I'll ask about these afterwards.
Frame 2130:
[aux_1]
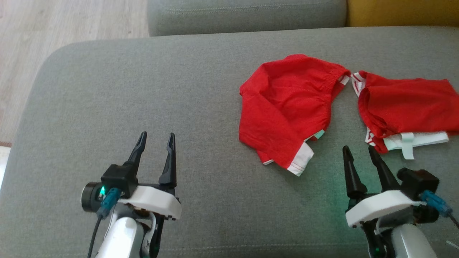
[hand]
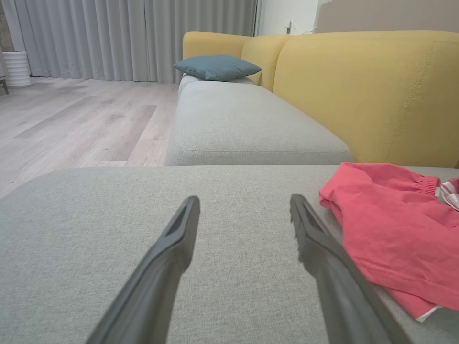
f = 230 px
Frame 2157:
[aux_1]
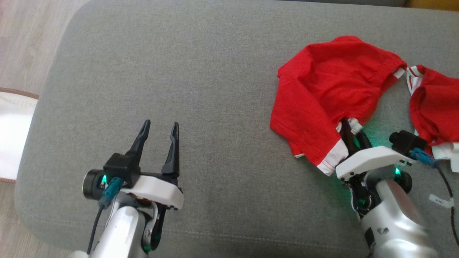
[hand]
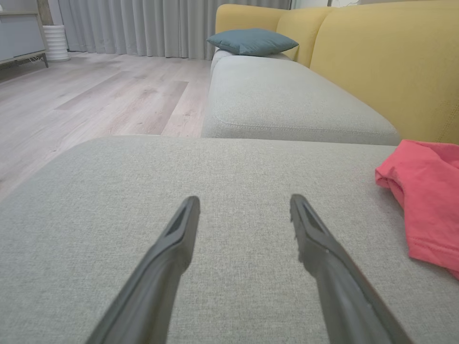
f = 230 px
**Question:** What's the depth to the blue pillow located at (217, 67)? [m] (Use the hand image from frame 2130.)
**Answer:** 1.61 metres

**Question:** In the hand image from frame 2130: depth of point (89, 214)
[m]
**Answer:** 0.31 metres

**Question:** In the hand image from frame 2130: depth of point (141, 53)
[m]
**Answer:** 3.32 metres

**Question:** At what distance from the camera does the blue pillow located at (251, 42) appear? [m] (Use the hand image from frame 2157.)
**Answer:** 1.52 metres

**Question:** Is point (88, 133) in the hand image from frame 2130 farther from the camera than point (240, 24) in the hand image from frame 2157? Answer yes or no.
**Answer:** no

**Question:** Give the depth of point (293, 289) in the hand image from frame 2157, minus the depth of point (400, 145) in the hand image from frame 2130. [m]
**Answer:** -0.44 metres

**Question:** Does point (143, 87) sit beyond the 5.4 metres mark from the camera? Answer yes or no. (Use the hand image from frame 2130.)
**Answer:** no

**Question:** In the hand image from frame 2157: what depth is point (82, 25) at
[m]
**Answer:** 3.22 metres

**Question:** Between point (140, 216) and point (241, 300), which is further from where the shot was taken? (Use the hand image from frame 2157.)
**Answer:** point (140, 216)

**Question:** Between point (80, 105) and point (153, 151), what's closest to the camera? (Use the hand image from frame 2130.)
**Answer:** point (153, 151)

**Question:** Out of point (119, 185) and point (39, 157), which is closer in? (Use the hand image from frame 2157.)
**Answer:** point (119, 185)

